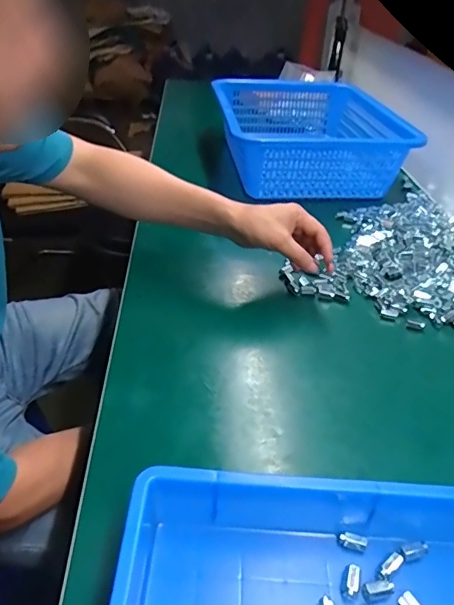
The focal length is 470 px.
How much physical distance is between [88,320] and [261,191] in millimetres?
407

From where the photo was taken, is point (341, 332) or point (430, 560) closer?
point (430, 560)

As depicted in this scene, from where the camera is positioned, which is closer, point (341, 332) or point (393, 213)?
point (341, 332)

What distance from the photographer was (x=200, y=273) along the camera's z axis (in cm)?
77.2

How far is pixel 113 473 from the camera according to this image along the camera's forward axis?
0.411 m

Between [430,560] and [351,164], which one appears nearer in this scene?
[430,560]

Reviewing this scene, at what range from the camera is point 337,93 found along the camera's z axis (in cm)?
116.9

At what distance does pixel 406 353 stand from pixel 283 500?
0.947 ft

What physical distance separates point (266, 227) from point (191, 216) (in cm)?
10.3

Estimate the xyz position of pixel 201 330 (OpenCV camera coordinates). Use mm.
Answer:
(-32, 35, 588)

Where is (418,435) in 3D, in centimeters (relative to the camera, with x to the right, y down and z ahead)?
(20.0, 13.9, 49.3)

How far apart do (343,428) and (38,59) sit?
429 mm

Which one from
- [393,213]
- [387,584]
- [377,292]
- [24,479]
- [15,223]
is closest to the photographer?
[387,584]

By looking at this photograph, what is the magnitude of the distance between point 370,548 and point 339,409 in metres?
0.160

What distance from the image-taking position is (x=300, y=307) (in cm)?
64.4

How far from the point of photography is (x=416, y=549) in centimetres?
37.4

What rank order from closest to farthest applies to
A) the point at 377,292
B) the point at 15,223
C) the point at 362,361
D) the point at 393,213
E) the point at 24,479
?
1. the point at 24,479
2. the point at 362,361
3. the point at 377,292
4. the point at 393,213
5. the point at 15,223

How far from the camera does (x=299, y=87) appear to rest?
46.41 inches

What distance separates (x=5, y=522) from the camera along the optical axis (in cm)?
49.3

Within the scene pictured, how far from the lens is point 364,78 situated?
54.17 inches

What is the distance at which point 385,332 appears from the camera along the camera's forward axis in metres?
0.610

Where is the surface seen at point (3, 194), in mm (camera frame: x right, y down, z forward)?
(-701, -341, 1477)

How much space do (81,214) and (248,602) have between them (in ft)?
4.747
